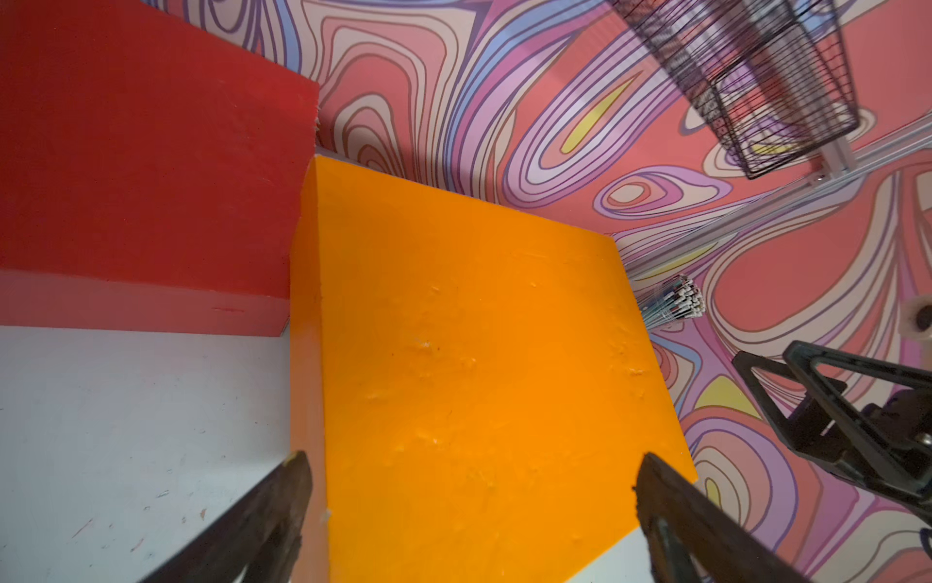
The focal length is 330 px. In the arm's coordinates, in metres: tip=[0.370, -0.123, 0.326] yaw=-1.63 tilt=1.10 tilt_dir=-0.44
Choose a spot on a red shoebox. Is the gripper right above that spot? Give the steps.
Red shoebox: at (141, 166)
Going straight down, the gripper lands at: (367, 475)
Gap right in the picture ≈ -0.160 m
Gap up in the picture ≈ 0.190 m
Picture right, in the arm's axes = (cos(yaw), sin(yaw)) = (cos(-1.63), sin(-1.63)) = (-0.059, -0.998)
Picture up, in the arm's axes = (-sin(yaw), cos(yaw)) = (0.998, -0.059)
Move = gap right * picture right + gap up * picture up = -0.160 * (-0.059, -0.998) + 0.190 * (0.998, -0.059) = (0.199, 0.148) m
New position = tip + move = (0.370, -0.123) + (0.199, 0.148) = (0.569, 0.025) m
Distance to move = sqrt(0.199^2 + 0.148^2) = 0.248 m
Lined up (within 0.02 m)? 0.248 >= 0.02, so no
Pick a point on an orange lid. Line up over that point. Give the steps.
Orange lid: at (479, 378)
Going straight down, the gripper lands at: (367, 475)
Gap right in the picture ≈ 0.065 m
Gap up in the picture ≈ 0.051 m
Picture right, in the arm's axes = (cos(yaw), sin(yaw)) = (cos(-1.63), sin(-1.63)) = (-0.059, -0.998)
Picture up, in the arm's axes = (-sin(yaw), cos(yaw)) = (0.998, -0.059)
Move = gap right * picture right + gap up * picture up = 0.065 * (-0.059, -0.998) + 0.051 * (0.998, -0.059) = (0.047, -0.068) m
New position = tip + move = (0.370, -0.123) + (0.047, -0.068) = (0.417, -0.191) m
Distance to move = sqrt(0.047^2 + (-0.068)^2) = 0.083 m
Lined up already (within 0.02 m)? 0.083 >= 0.02, so no
